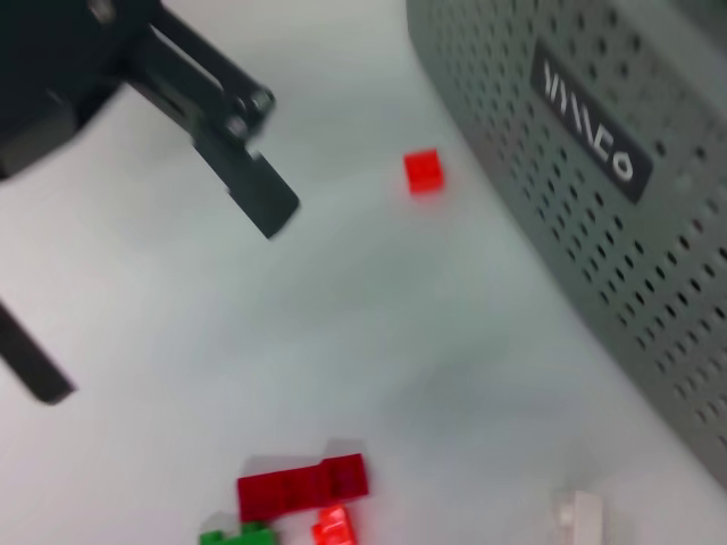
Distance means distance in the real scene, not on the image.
Euclidean pixel <398, 407>–pixel <632, 330>: 9.1 cm.
farther target (pixel <398, 407>, pixel <234, 39>): Pixel <234, 39>.
pixel <501, 437> distance from viewpoint: 26.3 cm.
depth of pixel <632, 330>: 23.9 cm.
pixel <418, 147> distance from viewpoint: 31.9 cm.
nearest pick (pixel <520, 273>, pixel <76, 78>): Pixel <76, 78>.
real distance pixel <418, 147> to pixel <501, 437>: 13.7 cm.
